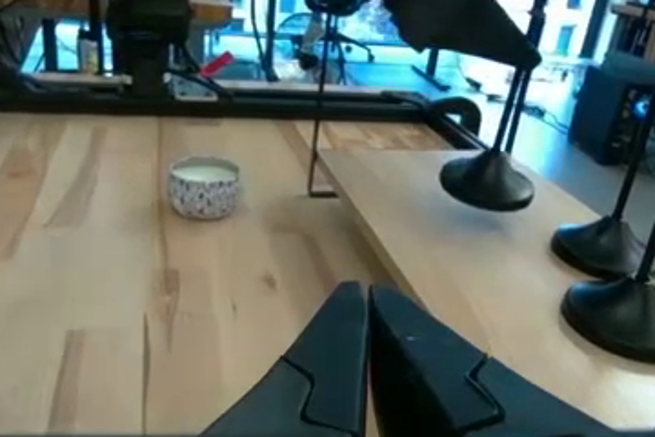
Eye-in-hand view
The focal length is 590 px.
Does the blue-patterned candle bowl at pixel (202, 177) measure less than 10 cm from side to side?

yep

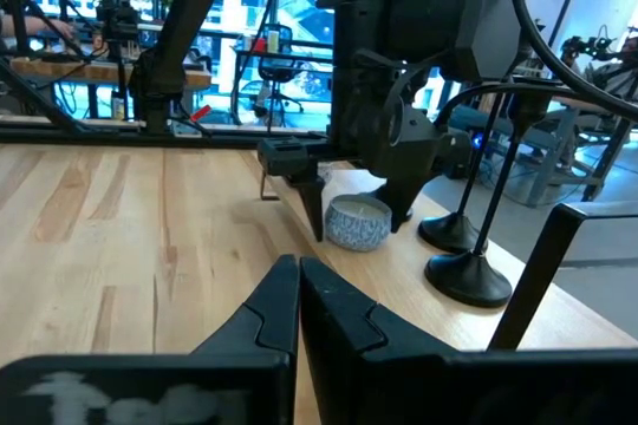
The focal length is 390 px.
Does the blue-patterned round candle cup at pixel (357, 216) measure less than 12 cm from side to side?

yep

